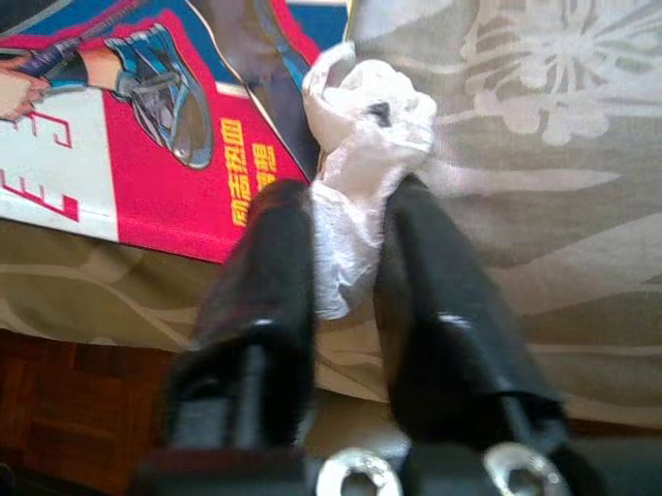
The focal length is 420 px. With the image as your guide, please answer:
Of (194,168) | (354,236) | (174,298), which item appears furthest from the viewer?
(174,298)

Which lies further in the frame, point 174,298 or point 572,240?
point 174,298

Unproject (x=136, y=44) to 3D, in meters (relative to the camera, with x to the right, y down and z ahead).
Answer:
(-0.054, -0.056, 0.115)

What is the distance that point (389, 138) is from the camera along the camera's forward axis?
9.4cm

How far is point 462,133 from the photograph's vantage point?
9.3cm

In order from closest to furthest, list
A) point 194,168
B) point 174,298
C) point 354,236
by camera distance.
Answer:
point 354,236, point 194,168, point 174,298

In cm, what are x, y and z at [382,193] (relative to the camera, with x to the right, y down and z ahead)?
(1.1, -1.1, 9.0)

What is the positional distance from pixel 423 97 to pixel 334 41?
2.7 cm

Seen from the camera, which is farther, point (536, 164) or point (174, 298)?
point (174, 298)

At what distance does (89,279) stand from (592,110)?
15.0 centimetres

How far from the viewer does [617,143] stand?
87mm

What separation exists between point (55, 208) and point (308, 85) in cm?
7.8

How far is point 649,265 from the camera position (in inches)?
3.39

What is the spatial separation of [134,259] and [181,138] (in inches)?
1.66

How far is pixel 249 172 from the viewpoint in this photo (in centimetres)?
10.4

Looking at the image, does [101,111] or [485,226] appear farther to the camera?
[101,111]

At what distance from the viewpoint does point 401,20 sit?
99 mm

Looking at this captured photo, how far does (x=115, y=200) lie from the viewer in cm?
11.3

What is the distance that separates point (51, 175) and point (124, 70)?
0.035m

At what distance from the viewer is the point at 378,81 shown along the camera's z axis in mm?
100

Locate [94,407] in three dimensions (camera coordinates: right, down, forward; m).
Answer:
(-0.478, 0.334, 0.846)

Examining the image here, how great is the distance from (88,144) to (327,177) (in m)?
0.070

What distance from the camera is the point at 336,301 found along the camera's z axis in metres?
0.087
